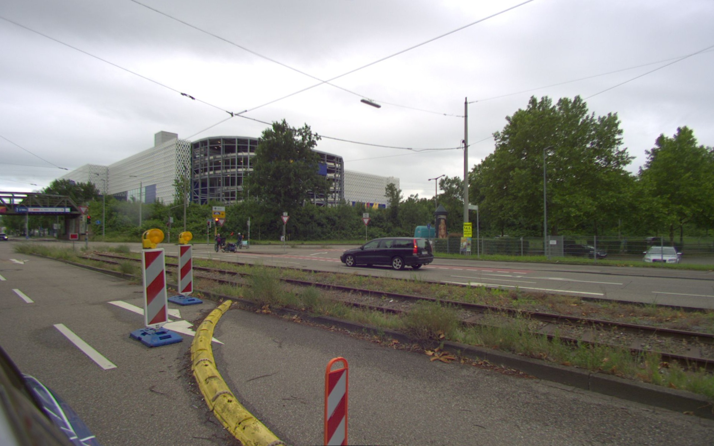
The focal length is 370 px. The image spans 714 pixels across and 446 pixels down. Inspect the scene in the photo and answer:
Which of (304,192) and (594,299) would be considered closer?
(594,299)

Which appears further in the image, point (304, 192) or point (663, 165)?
point (304, 192)

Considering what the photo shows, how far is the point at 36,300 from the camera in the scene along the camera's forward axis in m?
8.42

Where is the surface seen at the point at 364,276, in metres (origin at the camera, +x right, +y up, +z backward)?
(0.45, -1.86, -12.98)

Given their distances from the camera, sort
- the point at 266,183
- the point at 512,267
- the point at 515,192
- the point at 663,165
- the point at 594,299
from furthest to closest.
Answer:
the point at 266,183 > the point at 663,165 > the point at 515,192 > the point at 512,267 > the point at 594,299

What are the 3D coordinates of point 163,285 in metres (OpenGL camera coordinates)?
(-5.38, -1.78, -10.58)

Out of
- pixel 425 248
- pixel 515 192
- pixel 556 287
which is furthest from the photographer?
pixel 515 192

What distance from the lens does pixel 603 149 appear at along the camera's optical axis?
117ft

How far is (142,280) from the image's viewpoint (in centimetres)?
1140

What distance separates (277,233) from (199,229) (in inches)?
542

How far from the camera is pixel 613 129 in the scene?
3615cm

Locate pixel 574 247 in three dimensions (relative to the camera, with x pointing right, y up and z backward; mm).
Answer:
(11185, -1263, -18573)

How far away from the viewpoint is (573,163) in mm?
33845

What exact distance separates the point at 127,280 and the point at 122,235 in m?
58.4

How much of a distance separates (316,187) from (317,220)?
626 centimetres

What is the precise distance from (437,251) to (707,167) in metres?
41.8

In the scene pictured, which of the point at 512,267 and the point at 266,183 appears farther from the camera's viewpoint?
the point at 266,183

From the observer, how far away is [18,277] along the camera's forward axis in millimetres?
12975

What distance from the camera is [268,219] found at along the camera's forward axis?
73587 millimetres

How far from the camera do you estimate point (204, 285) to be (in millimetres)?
10819

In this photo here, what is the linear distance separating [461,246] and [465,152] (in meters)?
6.00

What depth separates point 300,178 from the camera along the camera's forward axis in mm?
71124

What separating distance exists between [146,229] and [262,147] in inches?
916
